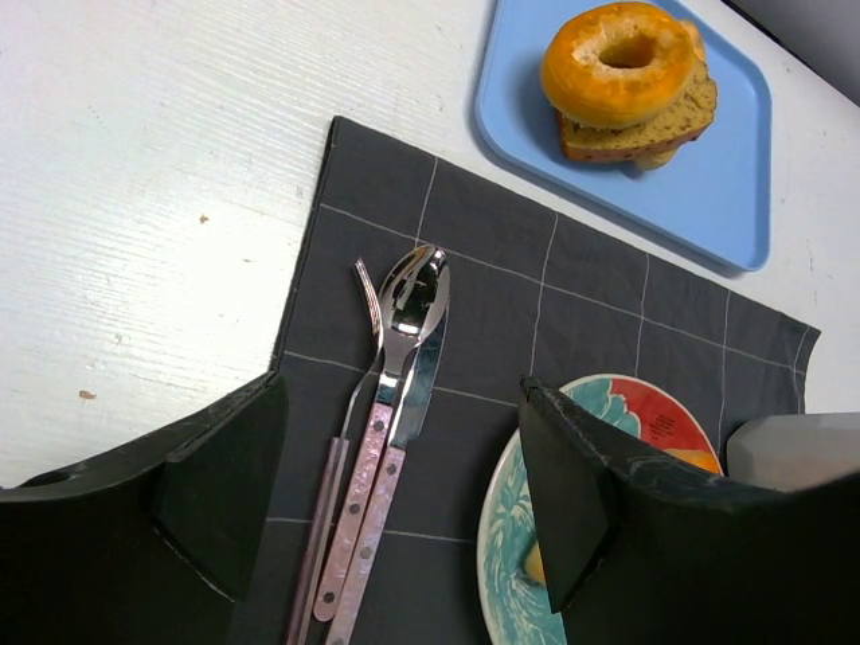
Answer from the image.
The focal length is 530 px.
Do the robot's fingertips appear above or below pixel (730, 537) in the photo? above
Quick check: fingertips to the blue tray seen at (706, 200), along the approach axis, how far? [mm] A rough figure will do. 293
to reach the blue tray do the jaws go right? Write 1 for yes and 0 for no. 1
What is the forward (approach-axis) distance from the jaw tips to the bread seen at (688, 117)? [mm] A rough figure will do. 267
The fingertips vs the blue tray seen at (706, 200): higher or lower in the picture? lower
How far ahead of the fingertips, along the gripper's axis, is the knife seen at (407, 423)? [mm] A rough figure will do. 69
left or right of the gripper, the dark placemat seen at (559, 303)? right
